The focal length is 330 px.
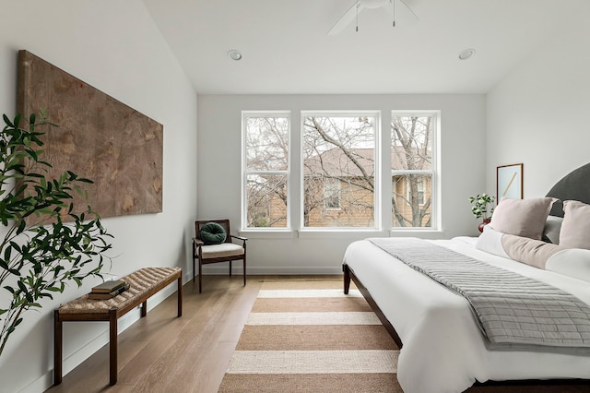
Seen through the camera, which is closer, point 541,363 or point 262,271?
point 541,363

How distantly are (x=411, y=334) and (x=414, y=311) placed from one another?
125 mm

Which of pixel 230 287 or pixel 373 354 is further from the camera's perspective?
pixel 230 287

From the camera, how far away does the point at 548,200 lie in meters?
2.75

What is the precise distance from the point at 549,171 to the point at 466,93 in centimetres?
168

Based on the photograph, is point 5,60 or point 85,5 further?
point 85,5

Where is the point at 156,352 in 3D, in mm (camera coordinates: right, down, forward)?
(-981, 1105, 2305)

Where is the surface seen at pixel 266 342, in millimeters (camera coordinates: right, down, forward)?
(-210, 1090, 2432)

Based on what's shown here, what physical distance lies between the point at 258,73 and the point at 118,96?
1921mm

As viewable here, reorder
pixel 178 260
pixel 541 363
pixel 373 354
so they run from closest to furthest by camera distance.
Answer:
pixel 541 363, pixel 373 354, pixel 178 260

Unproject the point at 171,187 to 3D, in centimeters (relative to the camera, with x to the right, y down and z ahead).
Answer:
(-141, -10, 372)

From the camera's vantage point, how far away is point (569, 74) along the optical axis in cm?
312

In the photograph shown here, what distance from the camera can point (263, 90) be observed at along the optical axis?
4.52 metres

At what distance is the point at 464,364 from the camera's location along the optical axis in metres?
1.39

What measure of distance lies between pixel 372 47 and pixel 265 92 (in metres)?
1.57

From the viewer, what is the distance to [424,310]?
153 cm

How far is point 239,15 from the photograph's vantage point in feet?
10.6

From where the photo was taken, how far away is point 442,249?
8.87 feet

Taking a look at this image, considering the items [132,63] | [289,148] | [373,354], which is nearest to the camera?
[373,354]

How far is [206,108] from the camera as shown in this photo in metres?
4.63

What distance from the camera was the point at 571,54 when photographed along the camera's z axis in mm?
3100

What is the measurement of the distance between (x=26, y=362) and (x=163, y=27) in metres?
3.10

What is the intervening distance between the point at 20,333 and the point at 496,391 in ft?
7.67
